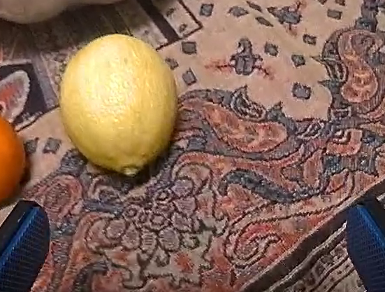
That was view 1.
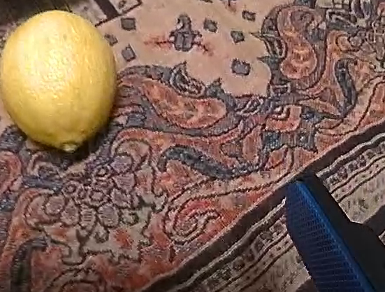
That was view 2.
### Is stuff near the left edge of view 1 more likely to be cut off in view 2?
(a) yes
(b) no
(a) yes

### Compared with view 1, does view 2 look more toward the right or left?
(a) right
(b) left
(a) right

